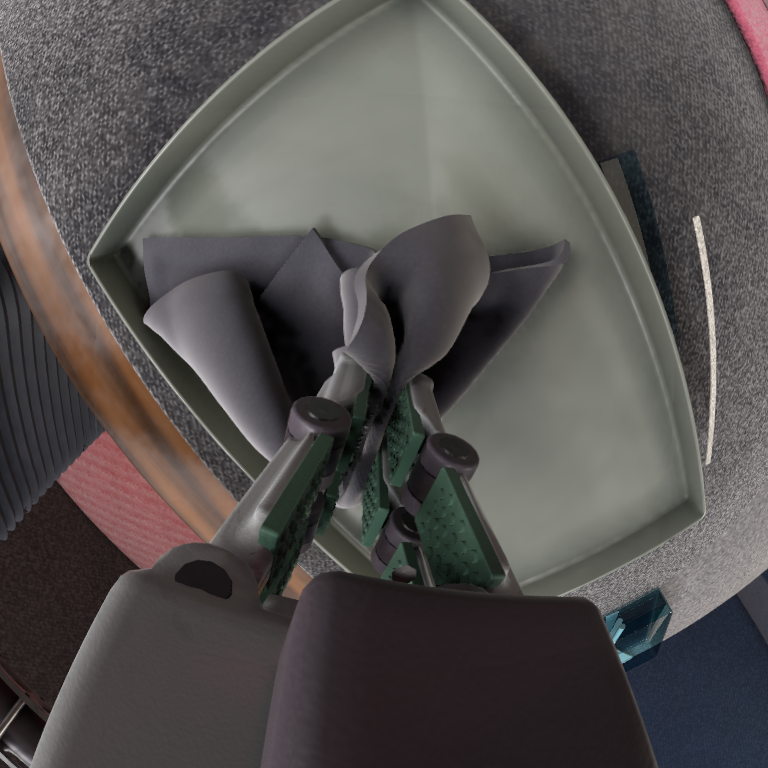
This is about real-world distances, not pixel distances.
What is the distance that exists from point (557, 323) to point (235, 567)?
20.9cm

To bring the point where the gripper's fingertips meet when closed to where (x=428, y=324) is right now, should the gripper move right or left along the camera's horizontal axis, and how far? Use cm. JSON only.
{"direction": "right", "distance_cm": 2.2}

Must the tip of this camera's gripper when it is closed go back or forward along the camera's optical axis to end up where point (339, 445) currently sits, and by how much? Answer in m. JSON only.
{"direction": "back", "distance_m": 0.044}

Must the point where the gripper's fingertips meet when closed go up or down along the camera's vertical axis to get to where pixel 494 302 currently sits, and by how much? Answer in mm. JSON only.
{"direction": "up", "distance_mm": 64}

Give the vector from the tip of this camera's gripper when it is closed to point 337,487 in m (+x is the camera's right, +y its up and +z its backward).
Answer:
(-0.008, -0.012, 0.020)

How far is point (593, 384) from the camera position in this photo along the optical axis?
0.698ft

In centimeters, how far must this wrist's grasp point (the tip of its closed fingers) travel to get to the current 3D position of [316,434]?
5.0

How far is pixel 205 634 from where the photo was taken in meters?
0.033

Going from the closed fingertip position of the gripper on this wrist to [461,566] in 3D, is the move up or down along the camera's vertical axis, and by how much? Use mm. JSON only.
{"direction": "down", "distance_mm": 17}

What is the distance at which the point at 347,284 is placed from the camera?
17.3 cm

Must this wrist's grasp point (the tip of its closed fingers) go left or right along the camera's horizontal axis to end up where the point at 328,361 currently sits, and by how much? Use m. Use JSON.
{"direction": "left", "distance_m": 0.024}

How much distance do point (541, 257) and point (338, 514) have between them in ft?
0.764

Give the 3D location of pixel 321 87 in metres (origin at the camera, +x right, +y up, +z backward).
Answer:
(-0.036, 0.169, -0.161)

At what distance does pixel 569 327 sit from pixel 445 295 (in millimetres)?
117

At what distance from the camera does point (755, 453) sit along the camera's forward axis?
1.098 feet

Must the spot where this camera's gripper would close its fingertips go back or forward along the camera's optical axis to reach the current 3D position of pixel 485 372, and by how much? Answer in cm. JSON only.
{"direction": "forward", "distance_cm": 8.4}

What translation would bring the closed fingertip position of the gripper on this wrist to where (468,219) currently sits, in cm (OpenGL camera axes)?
(4.7, 9.9, -2.6)

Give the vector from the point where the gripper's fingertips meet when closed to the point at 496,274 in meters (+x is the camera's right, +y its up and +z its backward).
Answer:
(0.066, 0.079, -0.049)

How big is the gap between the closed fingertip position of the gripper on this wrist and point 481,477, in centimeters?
14.5

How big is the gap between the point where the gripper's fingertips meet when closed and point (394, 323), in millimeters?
44
